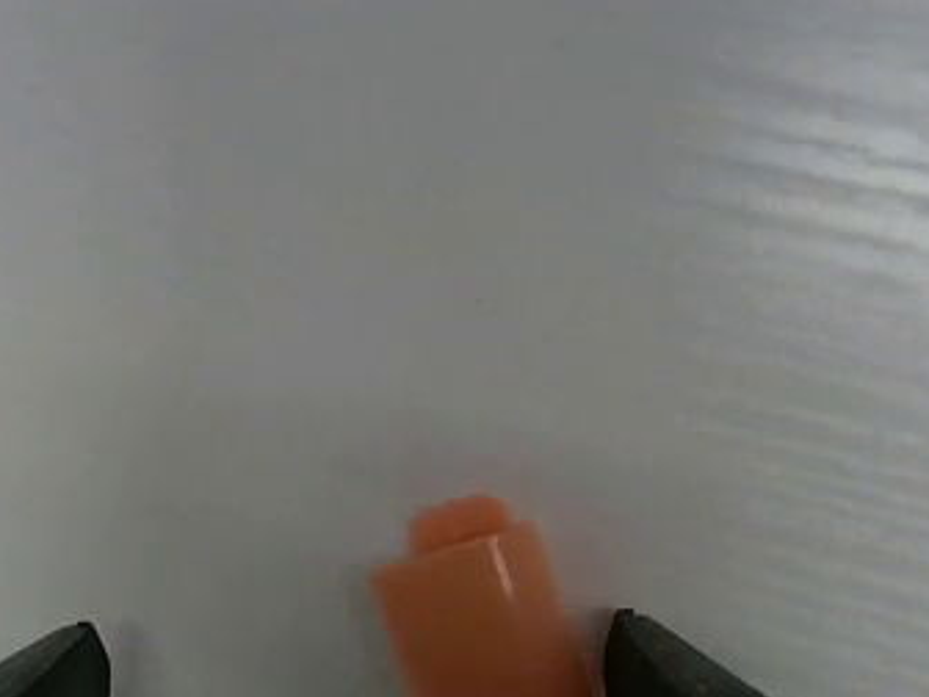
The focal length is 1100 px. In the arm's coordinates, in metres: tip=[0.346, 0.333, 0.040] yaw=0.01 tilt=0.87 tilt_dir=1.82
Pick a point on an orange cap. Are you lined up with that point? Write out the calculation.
Orange cap: at (493, 676)
Spot straight below the gripper: (377, 635)
Gap right in the picture ≈ 0.018 m
Gap up in the picture ≈ -0.003 m
Picture right, in the arm's axes = (cos(yaw), sin(yaw)) = (cos(0.01), sin(0.01)) = (1.000, 0.010)
Picture up, in the arm's axes = (-sin(yaw), cos(yaw)) = (-0.010, 1.000)
Move = gap right · picture right + gap up · picture up = 0.018 · (1.000, 0.010) + (-0.003) · (-0.010, 1.000) = (0.018, -0.003) m
Target = tip + move = (0.346, 0.333) + (0.018, -0.003) = (0.364, 0.330) m
Length of the move = √(0.018² + (-0.003)²) = 0.018 m
Lined up (within 0.02 m)? 0.018 < 0.02, so yes
